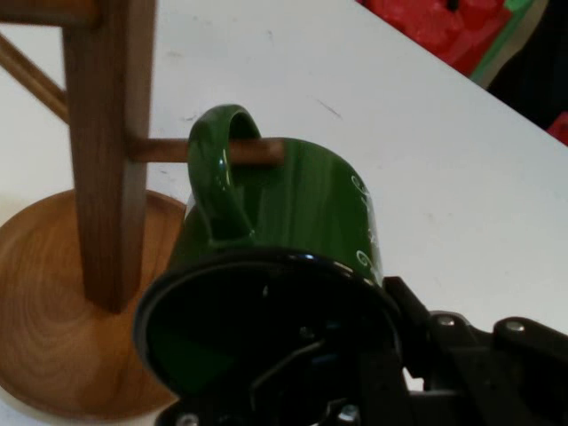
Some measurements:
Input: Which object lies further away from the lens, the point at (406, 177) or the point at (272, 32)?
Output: The point at (272, 32)
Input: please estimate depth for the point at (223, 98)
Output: 458mm
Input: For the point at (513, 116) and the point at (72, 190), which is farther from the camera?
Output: The point at (513, 116)
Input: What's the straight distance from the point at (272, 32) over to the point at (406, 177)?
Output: 201mm
